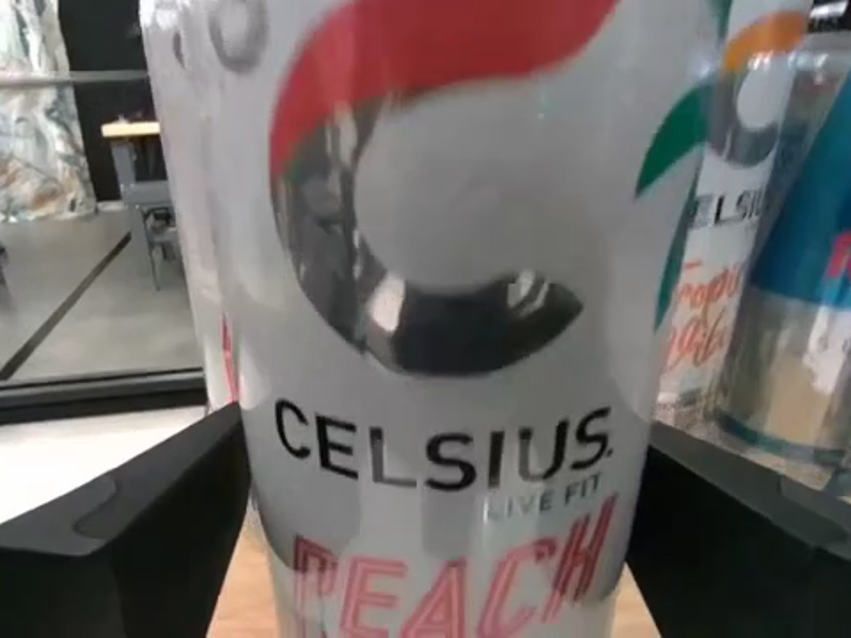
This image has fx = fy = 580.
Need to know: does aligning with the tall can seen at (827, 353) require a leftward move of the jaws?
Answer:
No.
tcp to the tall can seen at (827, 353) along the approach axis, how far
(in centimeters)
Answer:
~5.7 centimeters.
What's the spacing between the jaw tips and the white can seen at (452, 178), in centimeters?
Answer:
~7.0 centimeters.
